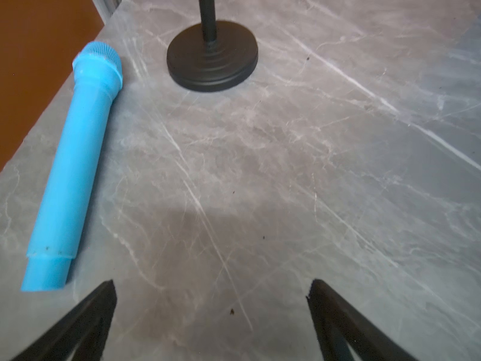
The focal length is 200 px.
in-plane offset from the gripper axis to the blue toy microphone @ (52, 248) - Left by 12 cm, then down by 2 cm.
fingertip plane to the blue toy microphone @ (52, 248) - 5 cm.
